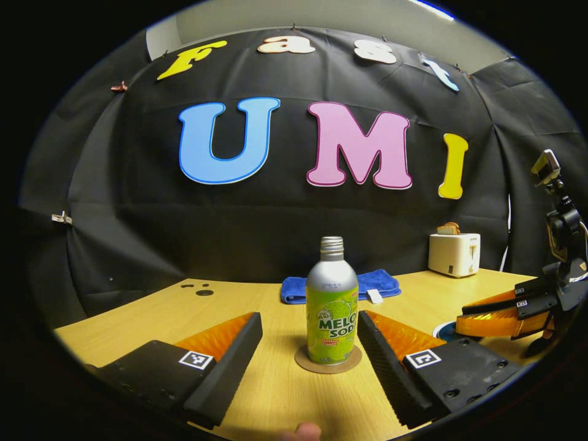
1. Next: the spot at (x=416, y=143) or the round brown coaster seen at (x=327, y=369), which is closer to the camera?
The round brown coaster seen at (x=327, y=369)
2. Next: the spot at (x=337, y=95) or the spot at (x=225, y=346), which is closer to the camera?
The spot at (x=225, y=346)
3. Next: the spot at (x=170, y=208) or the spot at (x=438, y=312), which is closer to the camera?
The spot at (x=438, y=312)
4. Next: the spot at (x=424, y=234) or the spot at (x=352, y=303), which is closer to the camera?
The spot at (x=352, y=303)
